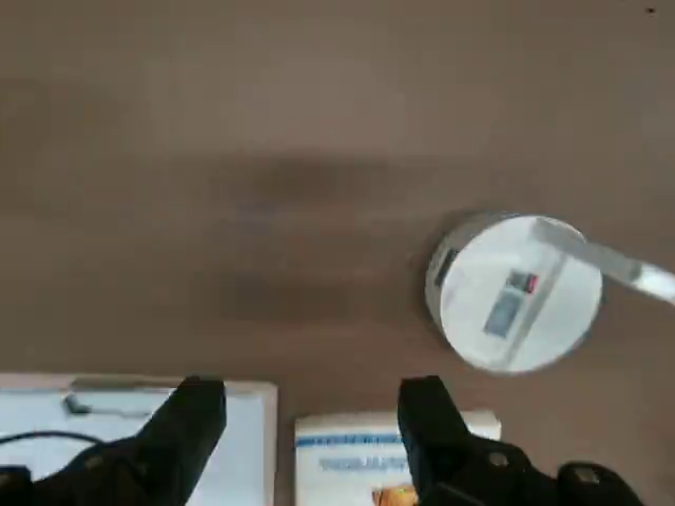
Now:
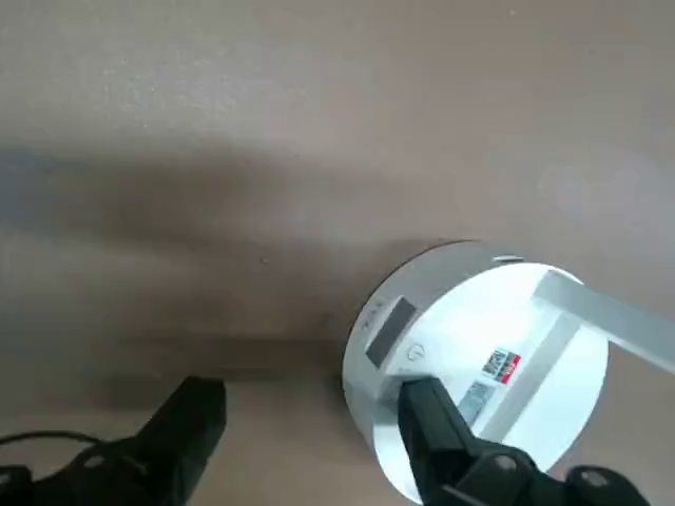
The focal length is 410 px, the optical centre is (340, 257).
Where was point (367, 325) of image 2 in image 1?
[436, 262]
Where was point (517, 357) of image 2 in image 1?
[535, 276]
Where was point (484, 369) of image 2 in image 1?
[512, 284]
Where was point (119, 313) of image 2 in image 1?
[303, 271]
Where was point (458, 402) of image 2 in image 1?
[494, 304]
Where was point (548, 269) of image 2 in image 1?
[539, 219]
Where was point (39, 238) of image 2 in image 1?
[265, 238]
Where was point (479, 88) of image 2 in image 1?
[487, 113]
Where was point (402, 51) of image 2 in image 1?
[433, 105]
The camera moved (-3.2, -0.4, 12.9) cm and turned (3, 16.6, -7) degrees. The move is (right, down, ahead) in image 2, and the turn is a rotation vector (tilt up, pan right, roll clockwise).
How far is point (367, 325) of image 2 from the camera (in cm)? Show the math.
In image 1: (436, 262)
Lens distortion: small
Without the rotation = (436, 262) rotated by (-3, -16.6, 7) degrees = (313, 287)
Shift in x = 313 − 367 = -54 px
Pixels from centre = 313 − 340 = -27 px
Depth = (focal length × move right − pixels from centre × move ahead) ÷ shift = (410 × (-3.2) − (-27) × 12.9) ÷ (-54) = (-1312 − (-348.3)) ÷ (-54) = -963.7 ÷ (-54) = 17.8 cm
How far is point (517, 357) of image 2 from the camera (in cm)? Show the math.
In image 1: (535, 276)
Lens distortion: small
Without the rotation = (535, 276) rotated by (-3, -16.6, 7) degrees = (400, 310)
Shift in x = 400 − 517 = -117 px
Pixels from centre = 400 − 340 = 60 px
Depth = (focal length × move right − pixels from centre × move ahead) ÷ shift = (410 × (-3.2) − 60 × 12.9) ÷ (-117) = (-1312 − 774) ÷ (-117) = -2086 ÷ (-117) = 17.8 cm
